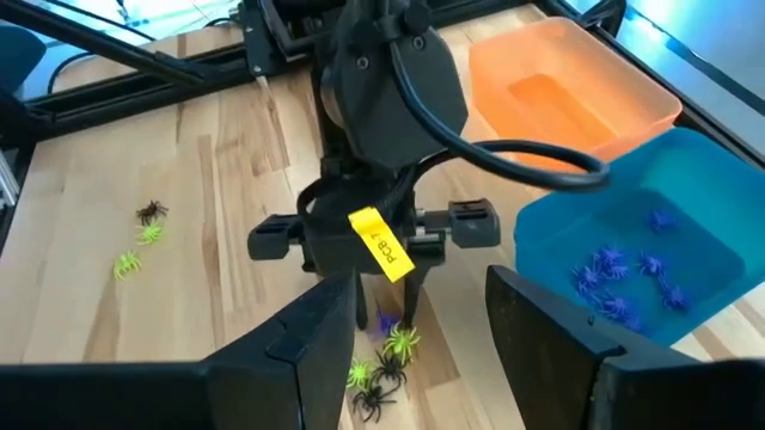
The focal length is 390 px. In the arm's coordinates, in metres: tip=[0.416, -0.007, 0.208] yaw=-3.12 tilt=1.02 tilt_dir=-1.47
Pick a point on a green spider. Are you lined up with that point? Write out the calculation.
Green spider: at (402, 341)
Going straight down, the gripper lands at: (441, 418)
Gap right in the picture ~ -0.028 m
Gap up in the picture ~ 0.057 m
Picture right, in the arm's axes = (cos(yaw), sin(yaw)) = (cos(-3.12), sin(-3.12)) = (-1.000, -0.022)
Picture up, in the arm's axes = (-sin(yaw), cos(yaw)) = (0.022, -1.000)
Move = gap right * picture right + gap up * picture up = -0.028 * (-1.000, -0.022) + 0.057 * (0.022, -1.000) = (0.029, -0.056) m
Goal = tip + move = (0.416, -0.007) + (0.029, -0.056) = (0.445, -0.063) m
Distance to move = sqrt(0.029**2 + (-0.056)**2) = 0.063 m
Lined up (within 0.02 m)? 0.063 >= 0.02, so no
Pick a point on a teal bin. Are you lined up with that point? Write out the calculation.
Teal bin: at (675, 214)
Going straight down, the gripper lands at: (441, 418)
Gap right in the picture ~ 0.226 m
Gap up in the picture ~ 0.160 m
Picture right, in the arm's axes = (cos(yaw), sin(yaw)) = (cos(-3.12), sin(-3.12)) = (-1.000, -0.022)
Picture up, in the arm's axes = (-sin(yaw), cos(yaw)) = (0.022, -1.000)
Move = gap right * picture right + gap up * picture up = 0.226 * (-1.000, -0.022) + 0.160 * (0.022, -1.000) = (-0.222, -0.165) m
Goal = tip + move = (0.416, -0.007) + (-0.222, -0.165) = (0.194, -0.172) m
Distance to move = sqrt((-0.222)**2 + (-0.165)**2) = 0.277 m
Lined up (within 0.02 m)? 0.277 >= 0.02, so no
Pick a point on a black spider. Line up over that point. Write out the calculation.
Black spider: at (373, 395)
Going straight down, the gripper lands at: (441, 418)
Gap right in the picture ~ -0.050 m
Gap up in the picture ~ 0.016 m
Picture right, in the arm's axes = (cos(yaw), sin(yaw)) = (cos(-3.12), sin(-3.12)) = (-1.000, -0.022)
Picture up, in the arm's axes = (-sin(yaw), cos(yaw)) = (0.022, -1.000)
Move = gap right * picture right + gap up * picture up = -0.050 * (-1.000, -0.022) + 0.016 * (0.022, -1.000) = (0.050, -0.015) m
Goal = tip + move = (0.416, -0.007) + (0.050, -0.015) = (0.466, -0.022) m
Distance to move = sqrt(0.050**2 + (-0.015)**2) = 0.052 m
Lined up before moving (within 0.02 m)? 0.052 >= 0.02, so no
